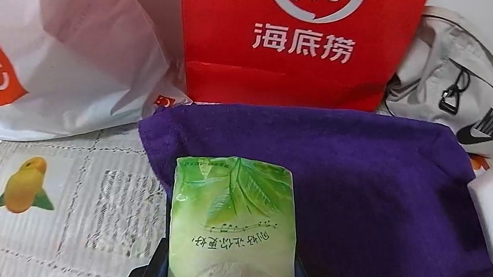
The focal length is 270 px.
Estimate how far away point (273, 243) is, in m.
0.103
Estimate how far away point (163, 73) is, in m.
0.254
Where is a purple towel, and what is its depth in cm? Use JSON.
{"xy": [364, 189], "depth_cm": 23.5}
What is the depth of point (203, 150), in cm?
22.8
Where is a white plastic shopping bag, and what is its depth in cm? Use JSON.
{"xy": [32, 21], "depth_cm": 10.9}
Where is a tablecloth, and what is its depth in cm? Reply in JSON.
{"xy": [41, 223], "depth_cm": 19.0}
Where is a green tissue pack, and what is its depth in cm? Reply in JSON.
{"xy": [230, 244], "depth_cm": 10.0}
